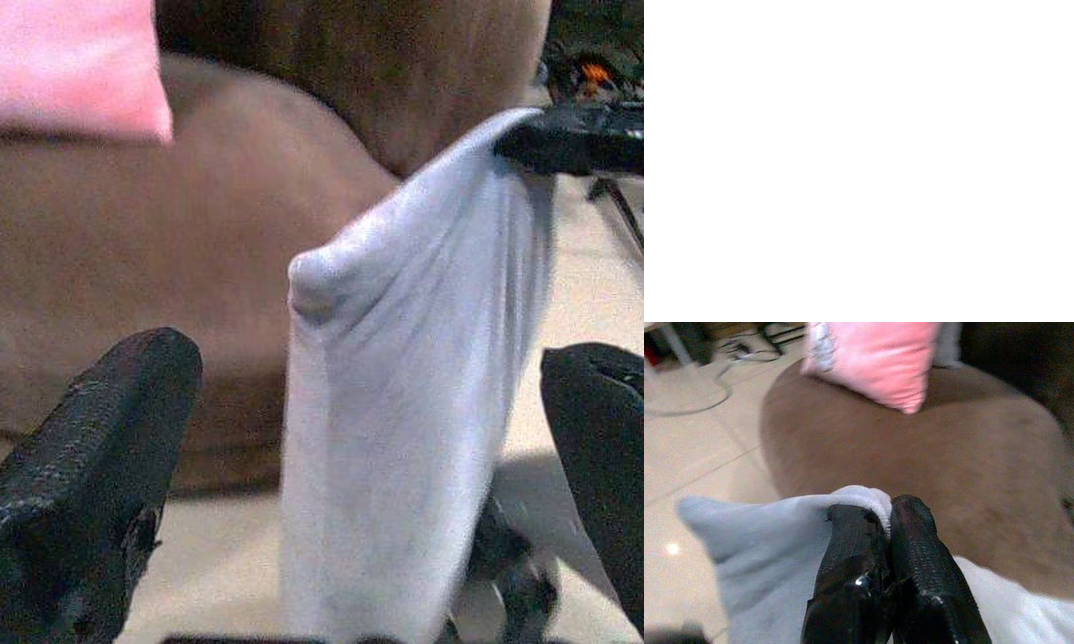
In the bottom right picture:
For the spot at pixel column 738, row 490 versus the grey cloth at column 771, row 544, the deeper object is the spot at pixel column 738, row 490.
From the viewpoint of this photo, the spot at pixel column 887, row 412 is 47 cm away.
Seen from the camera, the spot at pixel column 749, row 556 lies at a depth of 12 cm.
